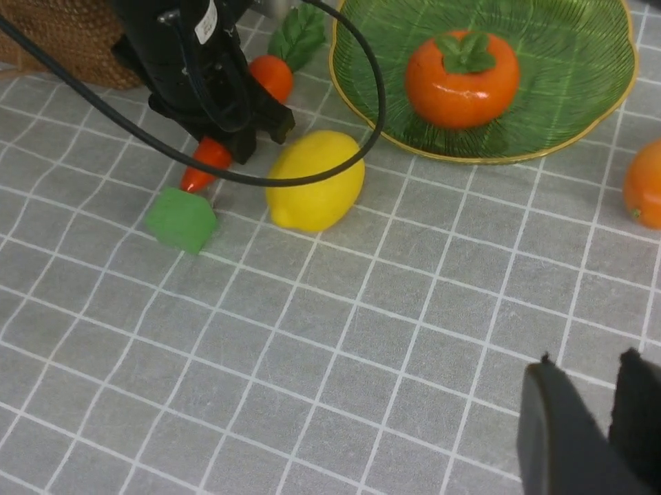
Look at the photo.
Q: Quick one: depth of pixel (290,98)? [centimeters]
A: 56.5 centimeters
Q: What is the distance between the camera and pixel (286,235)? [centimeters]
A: 49.5 centimeters
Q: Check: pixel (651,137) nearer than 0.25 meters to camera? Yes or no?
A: no
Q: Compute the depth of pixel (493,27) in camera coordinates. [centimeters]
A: 57.8 centimeters
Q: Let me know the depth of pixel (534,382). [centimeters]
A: 10.1 centimeters
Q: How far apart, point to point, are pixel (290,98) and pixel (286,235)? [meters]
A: 0.143 meters
